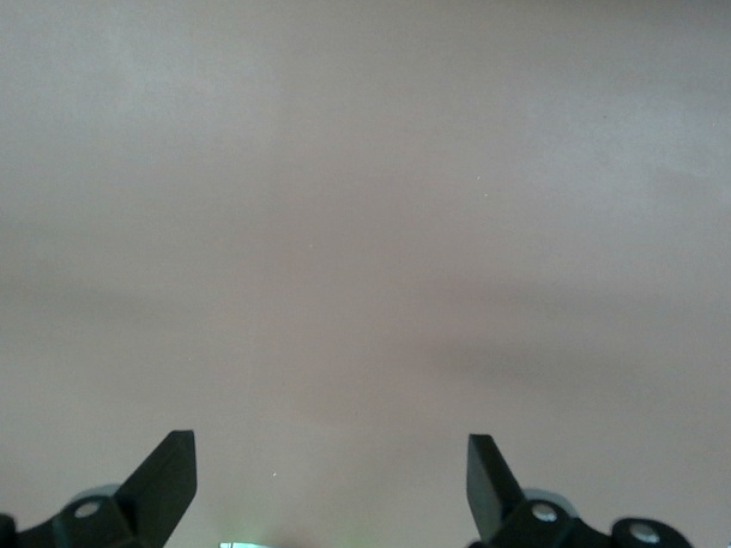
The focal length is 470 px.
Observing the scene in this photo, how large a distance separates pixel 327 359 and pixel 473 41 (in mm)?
424

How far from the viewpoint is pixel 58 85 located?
52.9 centimetres

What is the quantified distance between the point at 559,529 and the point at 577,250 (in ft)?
1.774

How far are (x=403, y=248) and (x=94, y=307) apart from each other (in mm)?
403

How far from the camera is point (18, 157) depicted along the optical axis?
546mm

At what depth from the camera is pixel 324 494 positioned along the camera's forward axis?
66.2 cm

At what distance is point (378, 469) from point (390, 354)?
176 mm

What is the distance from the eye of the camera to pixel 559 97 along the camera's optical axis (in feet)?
1.772

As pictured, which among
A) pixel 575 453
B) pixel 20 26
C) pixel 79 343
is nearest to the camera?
pixel 20 26

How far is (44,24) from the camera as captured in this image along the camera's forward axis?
0.514 m

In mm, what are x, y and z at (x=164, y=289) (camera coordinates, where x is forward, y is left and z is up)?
(588, 255, -20)

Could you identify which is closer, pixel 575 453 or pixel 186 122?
pixel 186 122

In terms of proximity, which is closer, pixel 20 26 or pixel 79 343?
pixel 20 26

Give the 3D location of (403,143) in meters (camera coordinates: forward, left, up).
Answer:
(0.550, -0.045, 0.155)

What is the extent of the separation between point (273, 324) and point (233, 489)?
0.260 meters

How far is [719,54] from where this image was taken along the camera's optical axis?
531mm

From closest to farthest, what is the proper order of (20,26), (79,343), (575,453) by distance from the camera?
(20,26) < (79,343) < (575,453)

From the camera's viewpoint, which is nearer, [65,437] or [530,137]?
[530,137]

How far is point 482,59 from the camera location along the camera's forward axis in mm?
529

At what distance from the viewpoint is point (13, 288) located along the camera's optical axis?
1.914ft

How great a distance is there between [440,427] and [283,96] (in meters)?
0.473

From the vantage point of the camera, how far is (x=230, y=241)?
1.885 ft

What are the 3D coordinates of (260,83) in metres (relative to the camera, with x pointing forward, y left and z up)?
(0.532, 0.121, 0.219)
